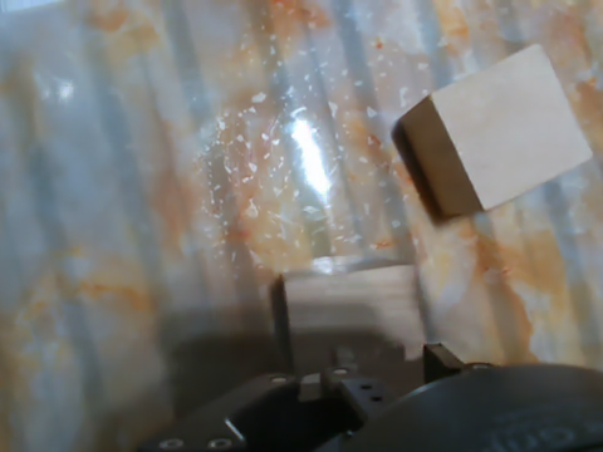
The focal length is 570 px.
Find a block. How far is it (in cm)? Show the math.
Position in the image: (494, 133)
Edge pixels: (422, 169), (566, 101)
Size in pixels = sqrt((566 - 422)^2 + (169 - 101)^2) = 159 px
Real size: about 7.6 cm
Distance = focal length * real size / size in pixels = 570 * 7.6 / 159 = 27.2 cm
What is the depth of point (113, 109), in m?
0.304
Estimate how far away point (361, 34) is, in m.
0.316
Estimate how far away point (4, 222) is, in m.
0.299
